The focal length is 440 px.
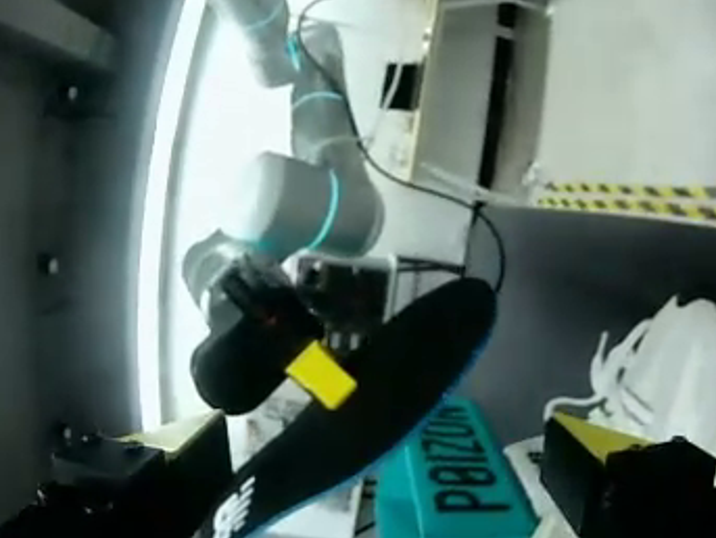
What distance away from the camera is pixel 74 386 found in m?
3.04

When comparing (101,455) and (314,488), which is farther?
(314,488)

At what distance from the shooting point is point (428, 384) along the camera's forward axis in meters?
0.21

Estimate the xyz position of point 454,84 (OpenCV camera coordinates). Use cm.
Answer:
(71.7, -140.1, 308.4)

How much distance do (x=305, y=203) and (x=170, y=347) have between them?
134.19 inches

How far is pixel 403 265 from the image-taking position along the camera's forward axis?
3.11 m

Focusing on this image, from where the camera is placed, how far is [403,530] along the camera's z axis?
2.622 ft

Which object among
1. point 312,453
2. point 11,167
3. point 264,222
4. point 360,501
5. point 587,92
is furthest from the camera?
point 360,501

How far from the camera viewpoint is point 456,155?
10.451 ft

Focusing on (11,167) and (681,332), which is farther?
(11,167)

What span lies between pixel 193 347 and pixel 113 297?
30.87 inches

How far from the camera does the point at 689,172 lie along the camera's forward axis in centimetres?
111.5

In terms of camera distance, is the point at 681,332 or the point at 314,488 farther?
the point at 681,332

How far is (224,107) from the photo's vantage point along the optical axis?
3119mm

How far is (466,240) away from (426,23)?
1.63 meters

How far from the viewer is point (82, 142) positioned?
279.9 cm

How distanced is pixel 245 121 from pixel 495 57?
2008 millimetres

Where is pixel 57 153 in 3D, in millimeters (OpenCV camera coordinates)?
(-2217, -815, 2603)

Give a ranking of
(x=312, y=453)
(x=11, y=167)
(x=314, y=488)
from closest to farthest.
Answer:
(x=314, y=488) → (x=312, y=453) → (x=11, y=167)

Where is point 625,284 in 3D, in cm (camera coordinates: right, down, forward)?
(27.7, 1.9, 39.9)

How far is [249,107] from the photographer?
311.4cm

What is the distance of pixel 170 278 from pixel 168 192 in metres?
0.69

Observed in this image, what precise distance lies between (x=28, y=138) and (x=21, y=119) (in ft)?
0.49
